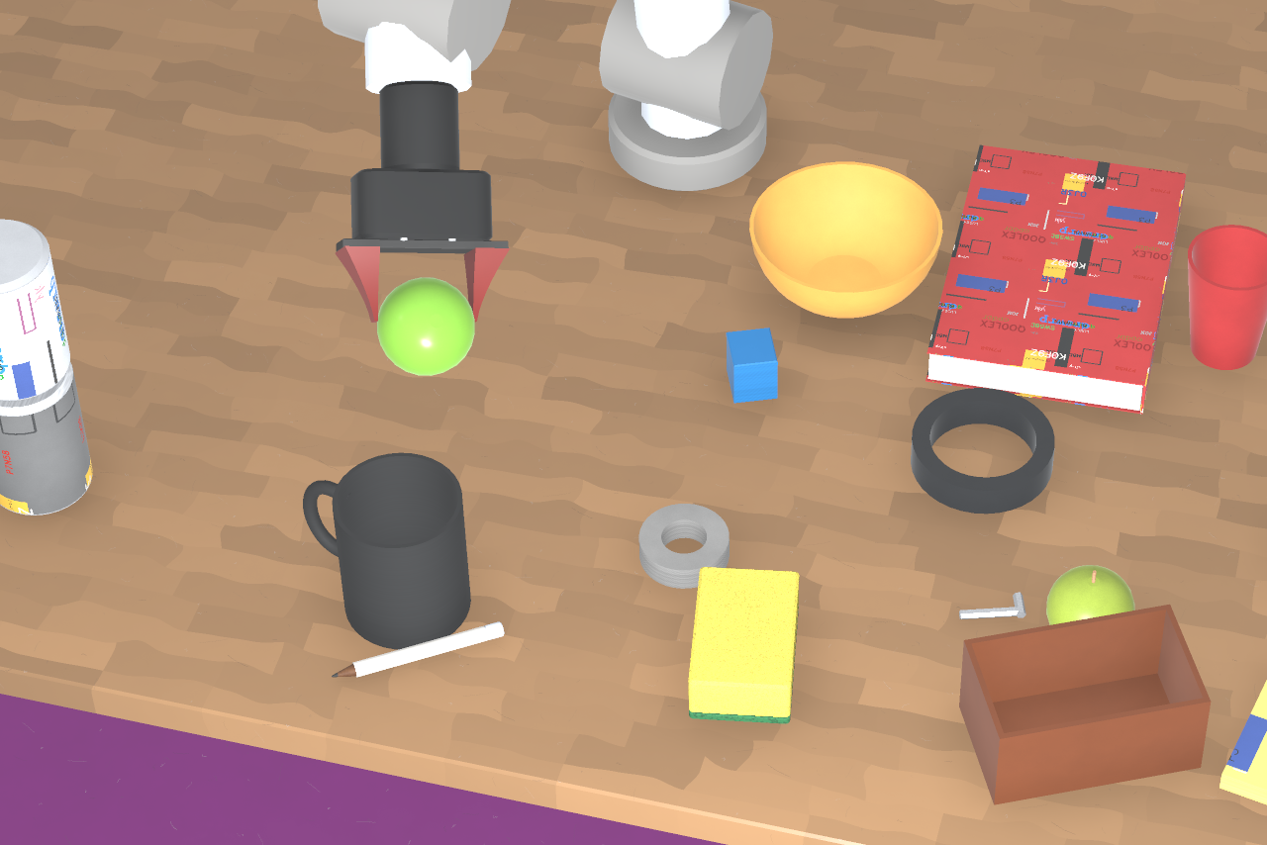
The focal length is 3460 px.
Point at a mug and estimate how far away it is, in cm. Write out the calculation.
Position in the image: (401, 576)
Opposite edges: (365, 460), (439, 637)
Span in the image = sqrt((439 - 365)**2 + (637 - 460)**2) = 192 px
Real span ~ 13.2 cm
Distance from the camera = focal length * real span / span in the image = 3460 * 13.2 / 192 = 237.9 cm
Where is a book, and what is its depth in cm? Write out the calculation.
Position in the image: (1057, 279)
Opposite edges: (950, 261), (1164, 294)
Span in the image = sqrt((1164 - 950)**2 + (294 - 261)**2) = 217 px
Real span ~ 16.1 cm
Distance from the camera = focal length * real span / span in the image = 3460 * 16.1 / 217 = 256.7 cm
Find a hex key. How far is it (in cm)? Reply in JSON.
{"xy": [997, 611], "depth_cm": 238.0}
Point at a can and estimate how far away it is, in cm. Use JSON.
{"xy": [44, 451], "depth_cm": 242.3}
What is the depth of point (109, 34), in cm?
284.5
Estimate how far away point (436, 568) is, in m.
2.328
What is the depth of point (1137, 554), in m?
2.421
